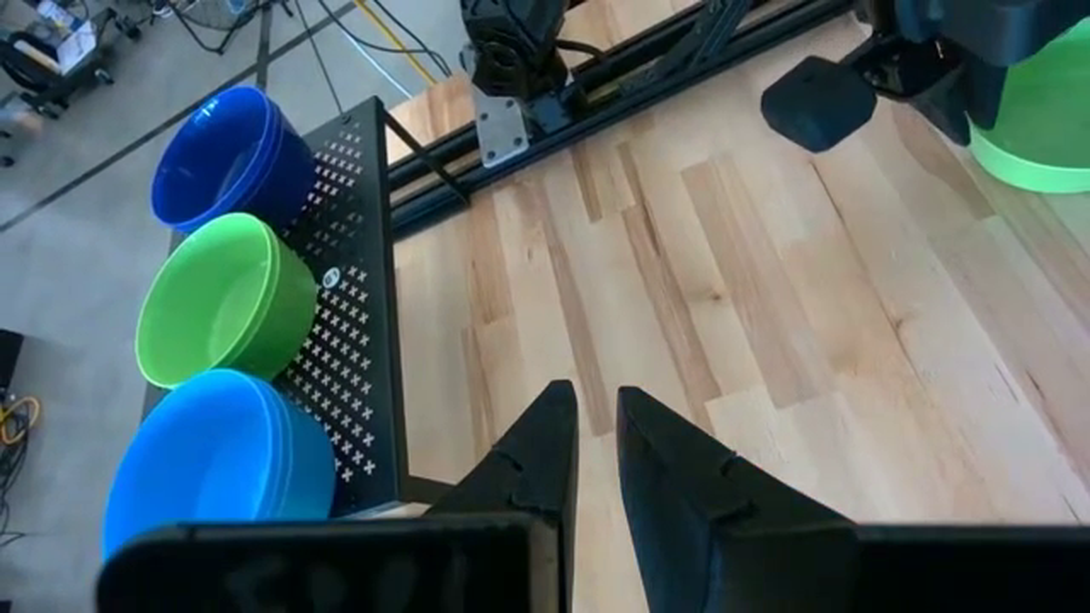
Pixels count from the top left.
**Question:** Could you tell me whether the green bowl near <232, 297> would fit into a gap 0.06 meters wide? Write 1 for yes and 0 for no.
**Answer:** 0

